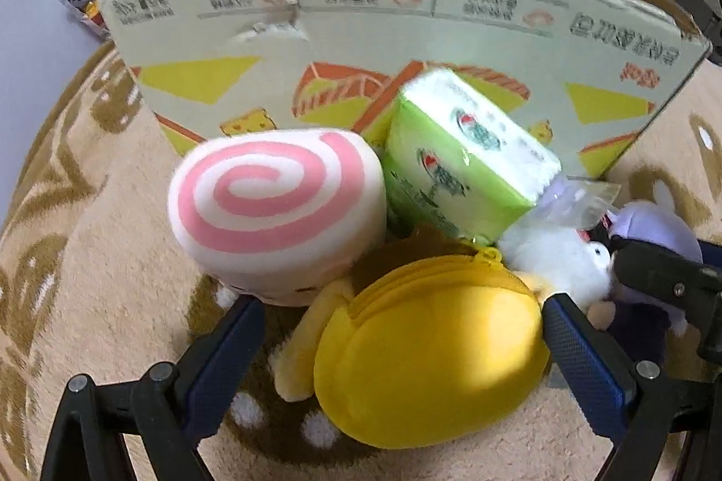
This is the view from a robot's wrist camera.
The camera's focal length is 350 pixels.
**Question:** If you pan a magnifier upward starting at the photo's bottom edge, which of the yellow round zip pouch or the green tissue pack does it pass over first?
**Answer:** the yellow round zip pouch

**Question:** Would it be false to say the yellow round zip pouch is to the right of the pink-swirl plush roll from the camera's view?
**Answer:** no

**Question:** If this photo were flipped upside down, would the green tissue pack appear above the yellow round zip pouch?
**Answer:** no

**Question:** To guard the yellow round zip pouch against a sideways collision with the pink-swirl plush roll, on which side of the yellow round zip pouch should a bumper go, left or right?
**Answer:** left

